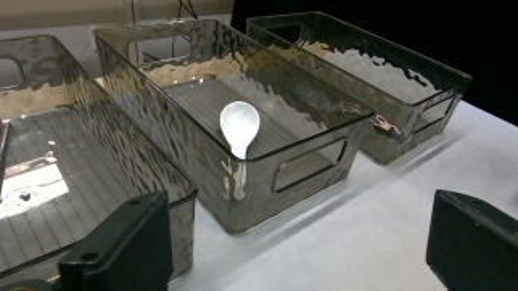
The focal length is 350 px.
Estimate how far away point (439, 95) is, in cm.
37.1
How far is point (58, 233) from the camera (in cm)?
25.2
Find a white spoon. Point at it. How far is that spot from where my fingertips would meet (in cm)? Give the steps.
Where the fingertips would meet: at (303, 208), depth ≈ 11.4 cm
White spoon: at (238, 118), depth ≈ 37.6 cm
Ahead = object depth - fingertip depth = 37.6 - 11.4 = 26.2 cm
Right of the fingertips ≈ -4.7 cm
Down from the fingertips ≈ -7.9 cm
Distance = √(ahead² + right² + down²) = √(26.2² + (-4.7)² + (-7.9)²) = 27.8 cm
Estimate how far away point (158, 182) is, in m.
0.250
